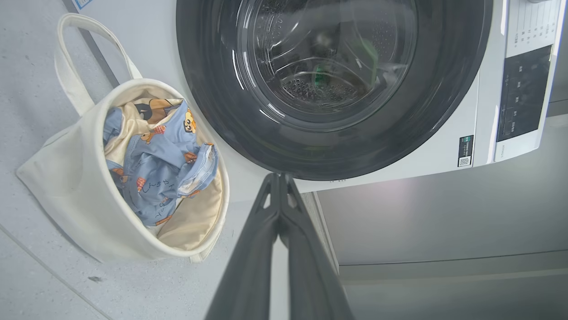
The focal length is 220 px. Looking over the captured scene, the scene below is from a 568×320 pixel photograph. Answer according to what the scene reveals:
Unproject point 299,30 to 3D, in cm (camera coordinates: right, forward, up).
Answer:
(2.6, 37.9, 22.5)

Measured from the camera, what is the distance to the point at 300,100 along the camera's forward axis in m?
0.439

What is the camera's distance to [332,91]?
0.416m

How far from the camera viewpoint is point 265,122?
448 millimetres

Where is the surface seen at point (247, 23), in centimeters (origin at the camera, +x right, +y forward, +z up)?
(-6.3, 37.4, 23.6)

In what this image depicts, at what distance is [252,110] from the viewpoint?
0.439 metres

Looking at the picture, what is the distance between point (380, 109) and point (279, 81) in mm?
196

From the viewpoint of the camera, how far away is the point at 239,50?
0.393 meters

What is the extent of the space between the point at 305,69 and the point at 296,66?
0.059 feet

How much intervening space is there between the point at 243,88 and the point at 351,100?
8.07 inches

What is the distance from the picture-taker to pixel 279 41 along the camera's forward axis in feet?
1.300

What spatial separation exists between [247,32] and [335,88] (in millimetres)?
186

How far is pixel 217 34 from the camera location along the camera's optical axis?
0.366 meters

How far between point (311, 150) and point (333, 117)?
0.076m

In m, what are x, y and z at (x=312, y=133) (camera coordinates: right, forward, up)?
(0.057, 0.438, 0.052)

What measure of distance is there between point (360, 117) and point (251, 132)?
0.210m

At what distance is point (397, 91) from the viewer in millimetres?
365

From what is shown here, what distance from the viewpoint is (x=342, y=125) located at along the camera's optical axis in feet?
1.373
